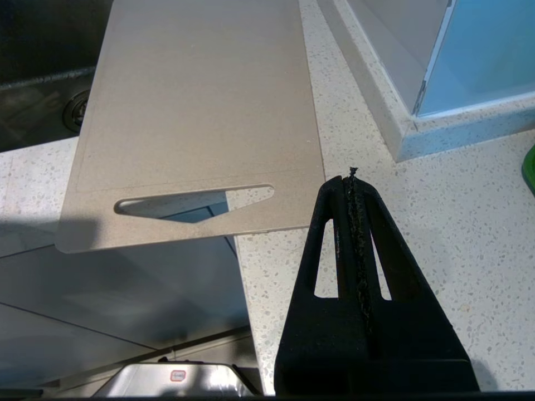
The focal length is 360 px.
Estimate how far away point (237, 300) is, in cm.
81.2
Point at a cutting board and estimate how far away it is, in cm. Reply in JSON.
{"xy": [194, 111], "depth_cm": 40.5}
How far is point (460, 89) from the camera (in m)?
0.323
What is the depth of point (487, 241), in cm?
33.4
